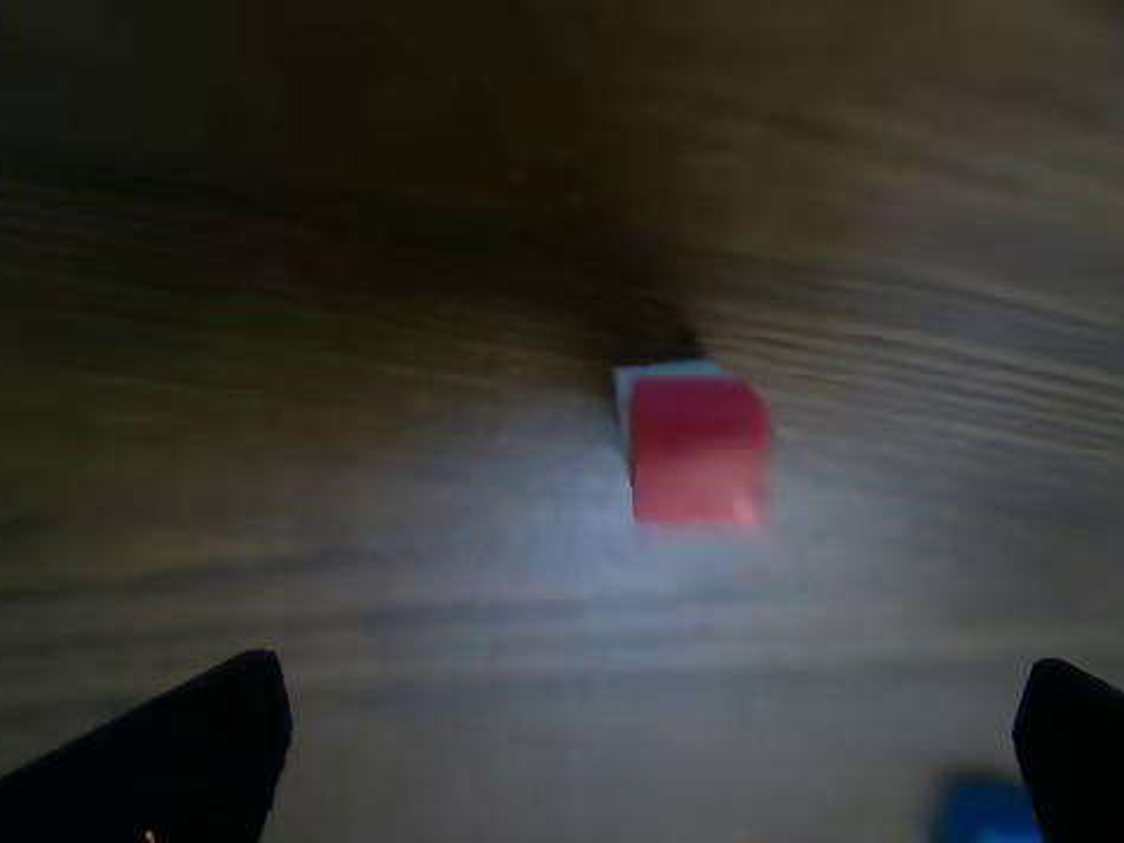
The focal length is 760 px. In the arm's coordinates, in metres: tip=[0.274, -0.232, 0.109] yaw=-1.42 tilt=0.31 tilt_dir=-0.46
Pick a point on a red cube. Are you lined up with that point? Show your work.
Red cube: pixel (698, 450)
Spot straight below the gripper: (594, 462)
Error right in the image: about 0.018 m
Error up in the image: about 0.018 m
Image right, in the arm's axes = (cos(yaw), sin(yaw)) = (cos(-1.42), sin(-1.42)) = (0.150, -0.989)
Image up, in the arm's axes = (-sin(yaw), cos(yaw)) = (0.989, 0.150)
Move = error right * image right + error up * image up = 0.018 * (0.150, -0.989) + 0.018 * (0.989, 0.150) = (0.021, -0.015) m
New position = tip + move = (0.274, -0.232) + (0.021, -0.015) = (0.295, -0.247) m
Length of the move = sqrt(0.021^2 + (-0.015)^2) = 0.026 m
Lined up (within 0.02 m)? 0.026 >= 0.02, so no
